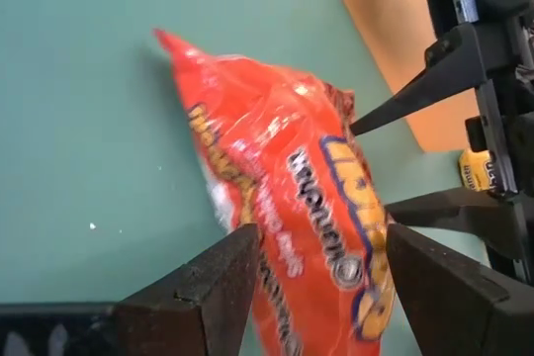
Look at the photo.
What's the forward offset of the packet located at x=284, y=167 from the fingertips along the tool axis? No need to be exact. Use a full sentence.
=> The remaining forward travel before the fingers are even with the packet located at x=284, y=167 is 1 cm.
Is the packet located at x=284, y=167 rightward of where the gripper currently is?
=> No
